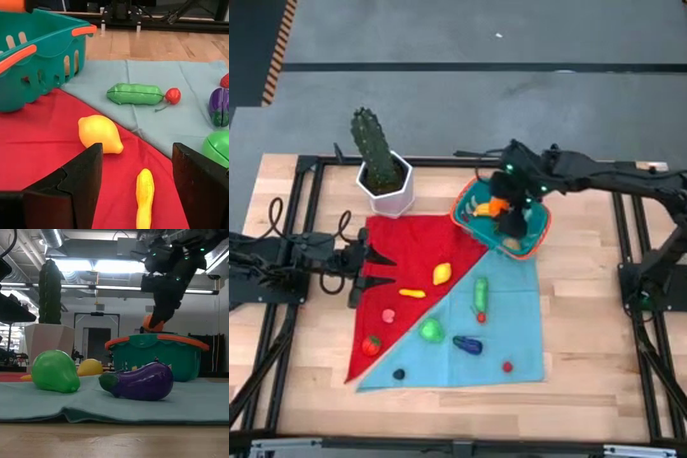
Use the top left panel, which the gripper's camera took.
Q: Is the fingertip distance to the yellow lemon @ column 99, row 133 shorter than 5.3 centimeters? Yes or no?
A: No.
